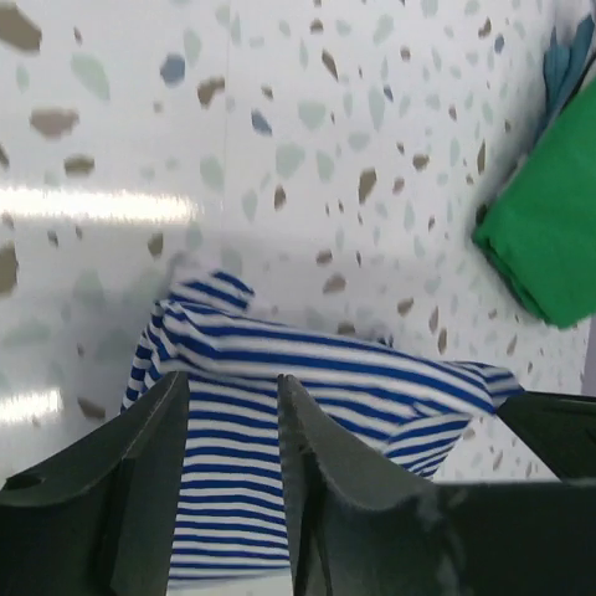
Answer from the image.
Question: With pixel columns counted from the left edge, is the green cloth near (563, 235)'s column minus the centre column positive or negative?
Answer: positive

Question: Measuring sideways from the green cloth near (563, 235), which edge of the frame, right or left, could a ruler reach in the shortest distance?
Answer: right

